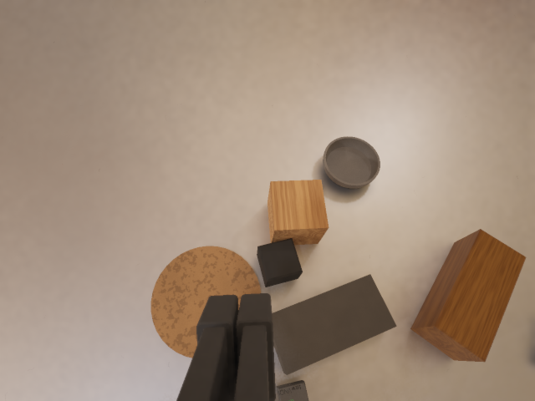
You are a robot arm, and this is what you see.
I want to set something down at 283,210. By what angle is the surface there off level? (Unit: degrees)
0

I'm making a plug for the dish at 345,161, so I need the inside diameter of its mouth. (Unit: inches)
2.0

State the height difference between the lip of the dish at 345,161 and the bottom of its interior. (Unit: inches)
0.4

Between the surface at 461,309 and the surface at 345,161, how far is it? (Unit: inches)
6.5

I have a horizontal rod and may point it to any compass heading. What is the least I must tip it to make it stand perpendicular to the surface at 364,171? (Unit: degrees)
90

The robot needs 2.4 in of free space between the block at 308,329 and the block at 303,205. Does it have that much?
Nope.

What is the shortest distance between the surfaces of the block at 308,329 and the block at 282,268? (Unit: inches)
0.8

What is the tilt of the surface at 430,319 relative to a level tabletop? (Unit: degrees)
90

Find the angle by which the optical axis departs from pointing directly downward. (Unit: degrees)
25

